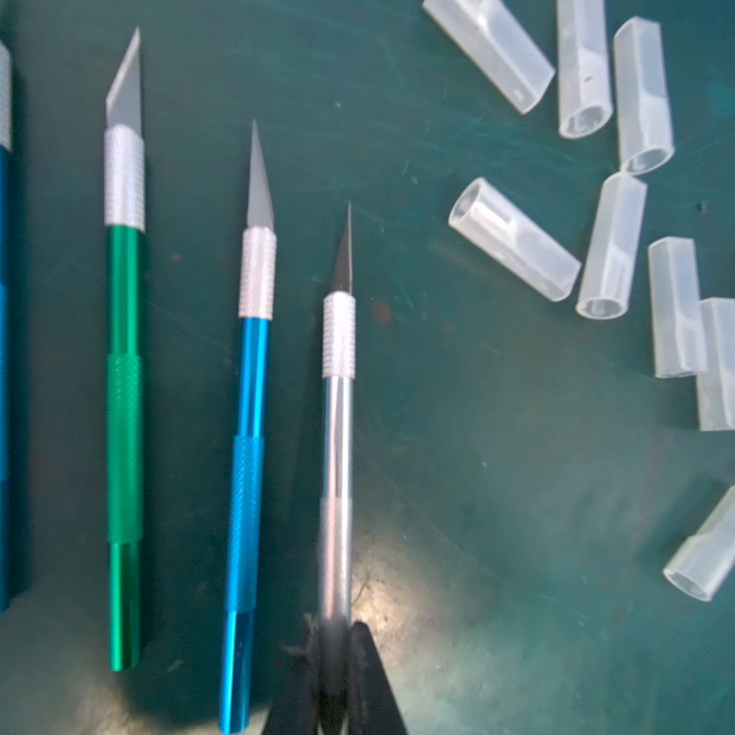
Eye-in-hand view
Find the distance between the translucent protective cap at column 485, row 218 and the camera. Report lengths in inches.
4.2 in
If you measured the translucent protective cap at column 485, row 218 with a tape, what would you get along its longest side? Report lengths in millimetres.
41 mm
